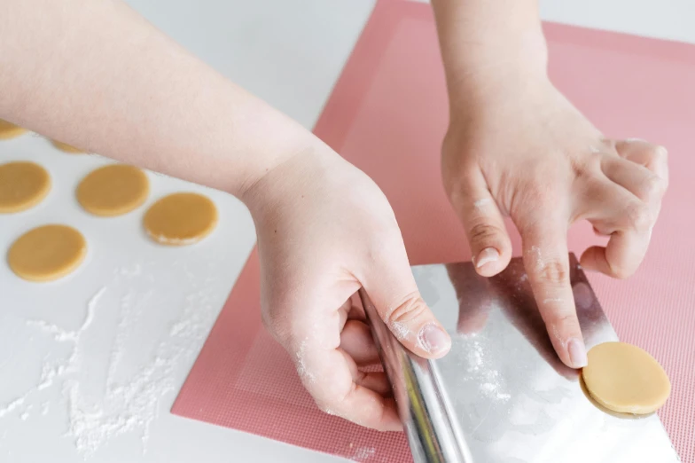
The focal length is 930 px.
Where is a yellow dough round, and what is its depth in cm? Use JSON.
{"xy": [625, 379], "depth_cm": 46.4}
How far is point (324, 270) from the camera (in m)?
0.441
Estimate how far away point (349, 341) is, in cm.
49.8
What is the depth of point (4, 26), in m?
0.400
